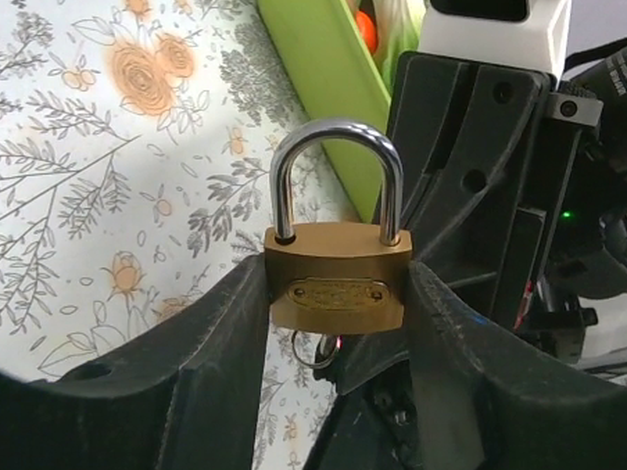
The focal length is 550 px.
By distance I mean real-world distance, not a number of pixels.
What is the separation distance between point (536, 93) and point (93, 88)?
0.21 m

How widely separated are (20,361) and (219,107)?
208 millimetres

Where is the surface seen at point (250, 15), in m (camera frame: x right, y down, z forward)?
(-0.051, -0.178, 0.435)

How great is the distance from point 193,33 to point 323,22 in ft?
0.33

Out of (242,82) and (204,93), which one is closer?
(204,93)

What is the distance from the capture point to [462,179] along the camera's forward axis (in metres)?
0.18

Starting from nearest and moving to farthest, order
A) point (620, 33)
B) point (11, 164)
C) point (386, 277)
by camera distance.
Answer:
1. point (386, 277)
2. point (11, 164)
3. point (620, 33)

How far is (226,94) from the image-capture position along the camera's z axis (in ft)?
1.23

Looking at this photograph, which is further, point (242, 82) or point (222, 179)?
point (242, 82)

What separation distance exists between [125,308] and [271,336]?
180 mm

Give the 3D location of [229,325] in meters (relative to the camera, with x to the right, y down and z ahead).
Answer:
(-0.015, 0.016, 0.097)

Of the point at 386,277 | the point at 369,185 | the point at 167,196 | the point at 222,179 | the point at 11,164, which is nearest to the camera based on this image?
the point at 386,277

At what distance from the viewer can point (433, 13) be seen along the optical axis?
0.703 feet

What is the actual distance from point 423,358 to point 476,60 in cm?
15.9

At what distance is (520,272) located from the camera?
20.4cm

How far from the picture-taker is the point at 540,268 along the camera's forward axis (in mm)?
208

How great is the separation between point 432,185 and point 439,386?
130mm

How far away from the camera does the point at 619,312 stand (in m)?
0.37

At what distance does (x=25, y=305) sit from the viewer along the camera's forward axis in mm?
217

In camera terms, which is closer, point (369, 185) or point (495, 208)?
point (495, 208)

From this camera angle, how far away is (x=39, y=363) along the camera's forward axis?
0.21 metres

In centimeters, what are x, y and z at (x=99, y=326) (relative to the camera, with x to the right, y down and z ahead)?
(-9.2, 3.9, 24.0)

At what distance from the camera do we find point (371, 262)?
5.22 inches
